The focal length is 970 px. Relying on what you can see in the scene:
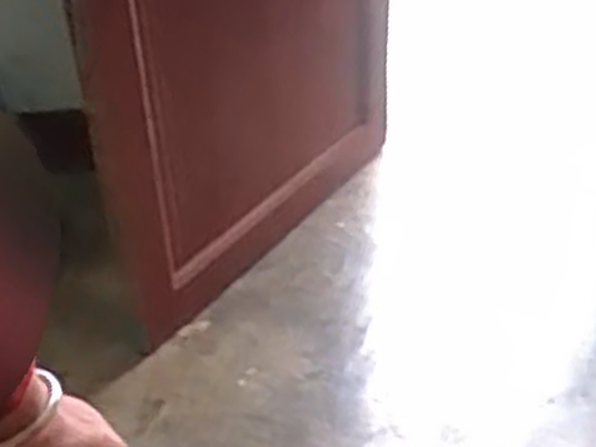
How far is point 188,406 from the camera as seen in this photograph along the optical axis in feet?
5.089

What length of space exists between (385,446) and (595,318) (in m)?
0.461

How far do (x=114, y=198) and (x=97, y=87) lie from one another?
0.178 meters

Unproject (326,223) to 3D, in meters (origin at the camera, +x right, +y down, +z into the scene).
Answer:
(0.058, 0.000, 1.928)

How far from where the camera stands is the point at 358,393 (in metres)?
1.555

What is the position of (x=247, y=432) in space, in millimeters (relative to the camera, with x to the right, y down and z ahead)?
(-76, 323, 1506)

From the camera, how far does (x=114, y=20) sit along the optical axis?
4.539 ft

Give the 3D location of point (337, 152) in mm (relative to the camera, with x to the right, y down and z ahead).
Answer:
(83, -146, 1985)

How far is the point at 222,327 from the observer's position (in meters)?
1.695

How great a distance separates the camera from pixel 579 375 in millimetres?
1566

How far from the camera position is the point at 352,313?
1.713 meters

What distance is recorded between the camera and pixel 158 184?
1.530 meters

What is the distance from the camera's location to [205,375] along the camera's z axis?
5.273 ft

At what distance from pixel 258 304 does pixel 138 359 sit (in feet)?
0.751

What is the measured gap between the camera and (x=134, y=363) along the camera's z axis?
164.1 cm
